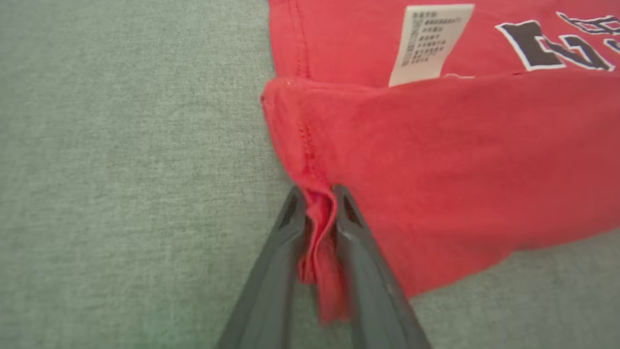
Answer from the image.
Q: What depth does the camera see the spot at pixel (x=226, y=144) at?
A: 102 mm
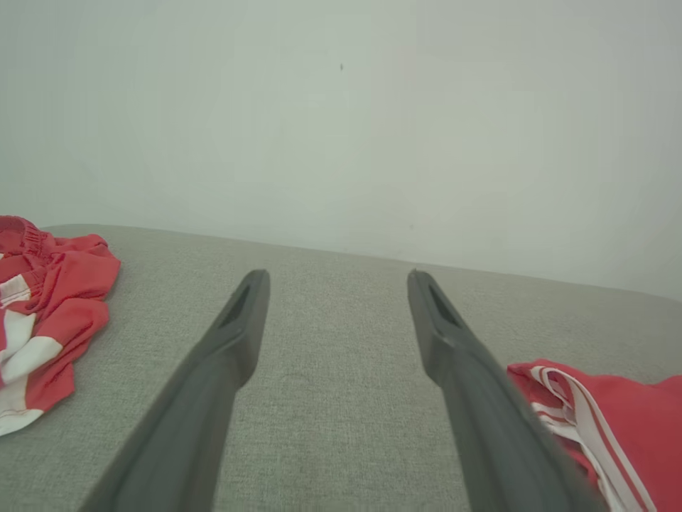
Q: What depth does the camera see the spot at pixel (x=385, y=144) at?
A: 596 mm
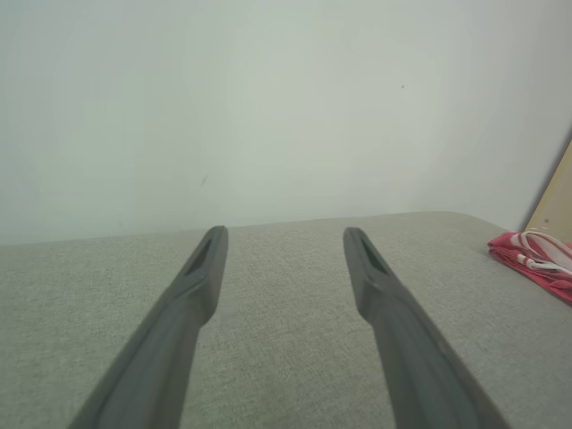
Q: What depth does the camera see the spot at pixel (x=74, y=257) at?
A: 216 mm
